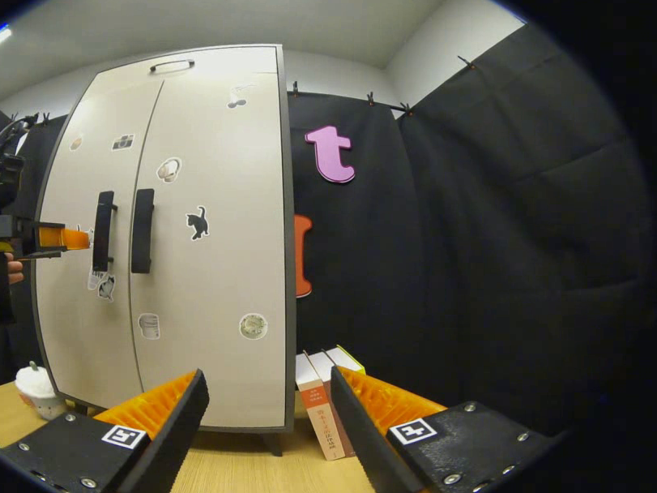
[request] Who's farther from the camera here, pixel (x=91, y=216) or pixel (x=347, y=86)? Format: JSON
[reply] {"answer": "pixel (x=347, y=86)"}
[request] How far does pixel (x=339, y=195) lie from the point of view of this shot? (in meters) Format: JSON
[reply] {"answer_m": 0.937}
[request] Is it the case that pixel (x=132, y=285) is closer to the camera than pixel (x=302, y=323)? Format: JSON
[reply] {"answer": true}
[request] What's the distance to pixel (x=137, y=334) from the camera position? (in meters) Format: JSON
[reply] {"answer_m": 0.308}
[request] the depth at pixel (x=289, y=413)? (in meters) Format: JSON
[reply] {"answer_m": 0.379}
